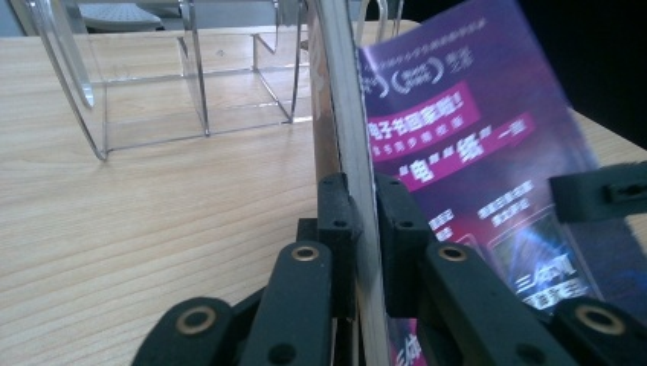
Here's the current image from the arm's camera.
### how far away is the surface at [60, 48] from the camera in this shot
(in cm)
19.9

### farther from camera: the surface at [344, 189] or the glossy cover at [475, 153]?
glossy cover at [475, 153]

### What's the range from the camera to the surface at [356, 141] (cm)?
8.6

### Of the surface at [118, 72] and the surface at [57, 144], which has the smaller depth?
surface at [57, 144]

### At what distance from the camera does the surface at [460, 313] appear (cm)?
5.5

